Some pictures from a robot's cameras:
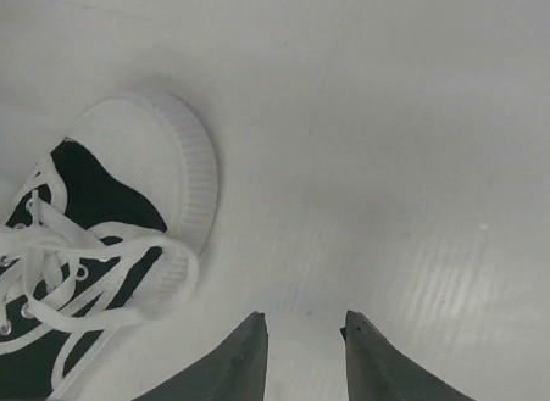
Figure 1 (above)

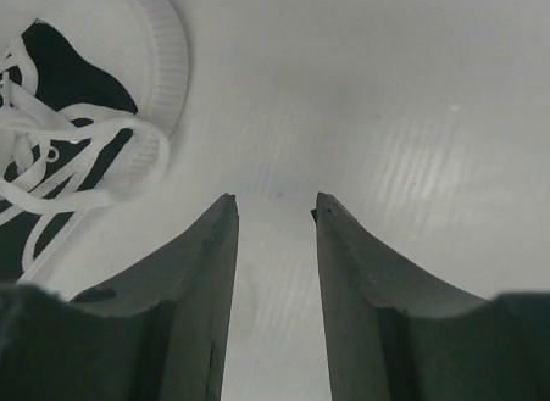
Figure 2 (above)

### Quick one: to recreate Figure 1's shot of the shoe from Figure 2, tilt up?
yes

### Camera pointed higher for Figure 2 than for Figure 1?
no

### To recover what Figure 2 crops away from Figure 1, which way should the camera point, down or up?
up

